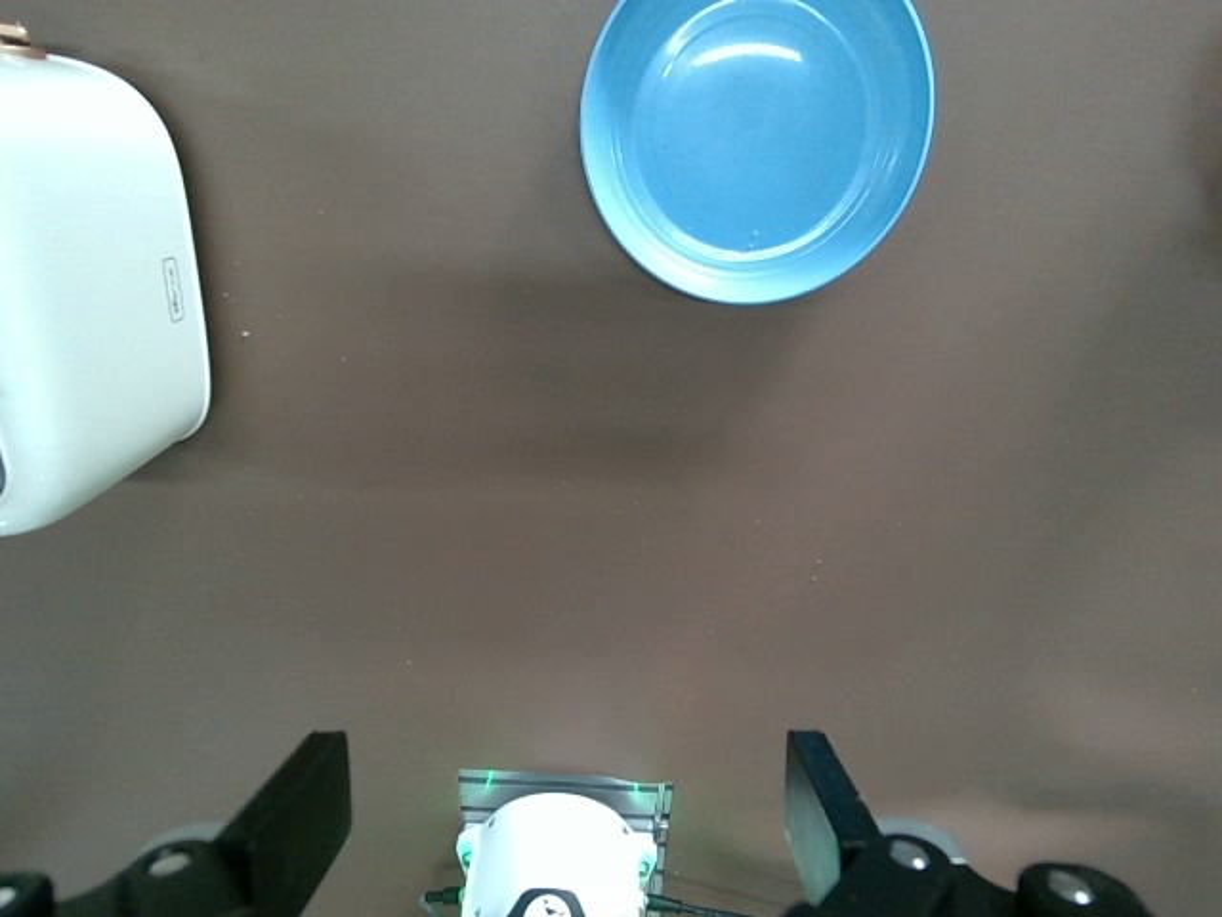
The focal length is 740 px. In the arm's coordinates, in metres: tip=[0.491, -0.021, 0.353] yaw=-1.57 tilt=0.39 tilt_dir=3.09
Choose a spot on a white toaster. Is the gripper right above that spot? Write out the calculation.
White toaster: at (104, 344)
Going straight down, the gripper lands at: (610, 311)
Error right in the image ≈ -0.261 m
Error up in the image ≈ 0.018 m (measured in the arm's xy plane; from this camera angle, the point appears below the landing spot)
Image right, in the arm's axes = (cos(yaw), sin(yaw)) = (cos(-1.57), sin(-1.57)) = (0.001, -1.000)
Image up, in the arm's axes = (-sin(yaw), cos(yaw)) = (1.000, 0.001)
Move = error right × image right + error up × image up = -0.261 × (0.001, -1.000) + 0.018 × (1.000, 0.001) = (0.018, 0.261) m
Goal = tip + move = (0.491, -0.021) + (0.018, 0.261) = (0.509, 0.240) m
Distance to move = √(0.018² + 0.261²) = 0.262 m
Lined up (within 0.02 m)? 0.262 ≥ 0.02, so no
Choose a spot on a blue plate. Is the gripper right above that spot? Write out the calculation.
Blue plate: at (757, 132)
Going straight down, the gripper lands at: (610, 311)
Error right in the image ≈ 0.089 m
Error up in the image ≈ 0.106 m
Image right, in the arm's axes = (cos(yaw), sin(yaw)) = (cos(-1.57), sin(-1.57)) = (0.001, -1.000)
Image up, in the arm's axes = (-sin(yaw), cos(yaw)) = (1.000, 0.001)
Move = error right × image right + error up × image up = 0.089 × (0.001, -1.000) + 0.106 × (1.000, 0.001) = (0.106, -0.089) m
Goal = tip + move = (0.491, -0.021) + (0.106, -0.089) = (0.597, -0.110) m
Distance to move = √(0.106² + (-0.089)²) = 0.138 m
Lined up (within 0.02 m)? 0.138 ≥ 0.02, so no
